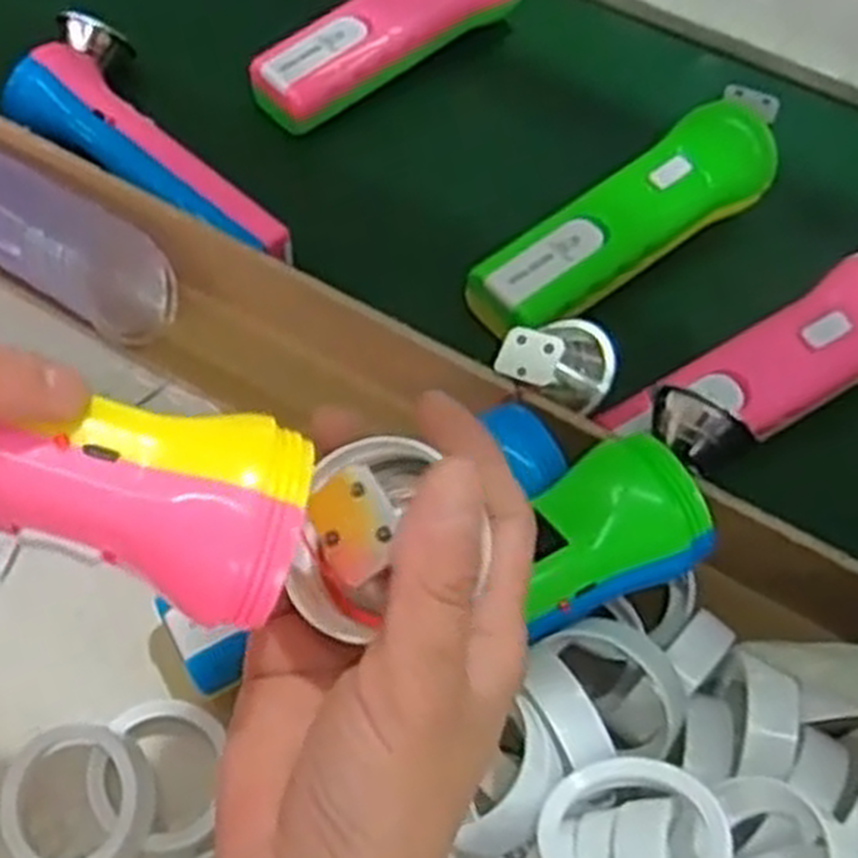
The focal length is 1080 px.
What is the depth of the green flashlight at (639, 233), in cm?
50.8
